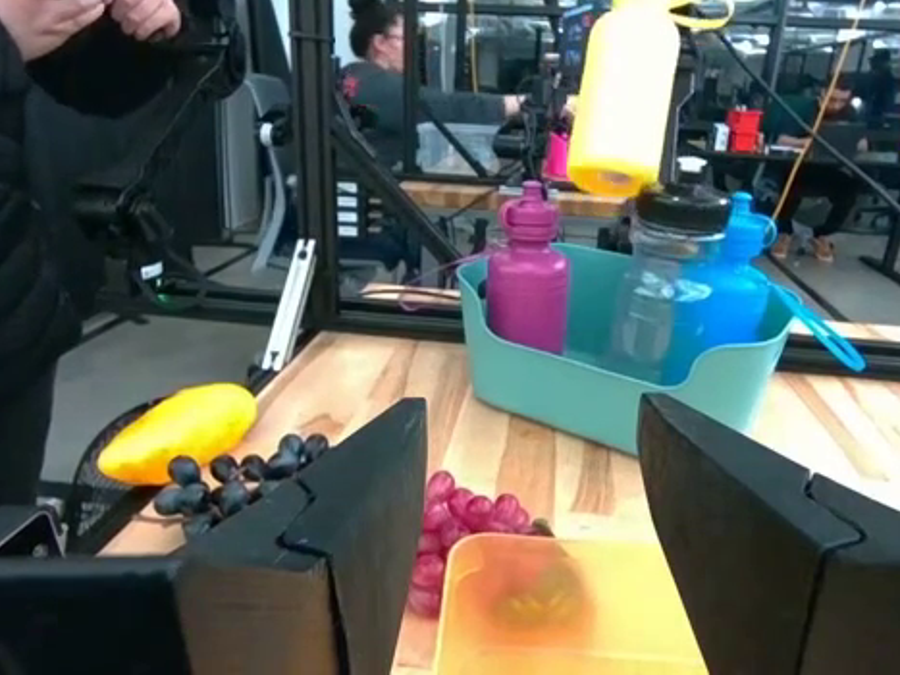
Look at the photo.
fingertip plane to the orange container located at [559, 606]: 15.2 cm
left/right shift for the orange container located at [559, 606]: right by 2.7 cm
fingers to the magenta bottle located at [530, 269] forward along the tool axis: 41.1 cm
